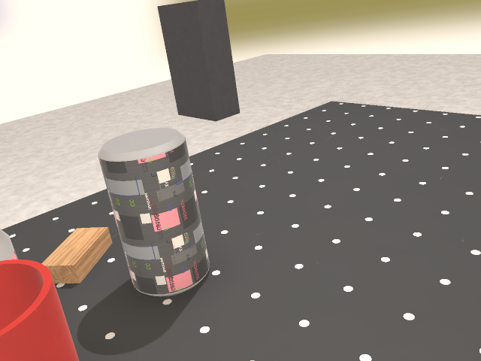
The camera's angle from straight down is 68 deg.
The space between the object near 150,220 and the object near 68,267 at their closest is 0.049 m.
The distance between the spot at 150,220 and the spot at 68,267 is 0.112 m.
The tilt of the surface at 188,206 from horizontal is 90 deg.
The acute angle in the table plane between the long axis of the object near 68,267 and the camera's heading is 13 deg.
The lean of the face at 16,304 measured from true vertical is 1 deg.
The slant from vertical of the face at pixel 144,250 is 0 deg.
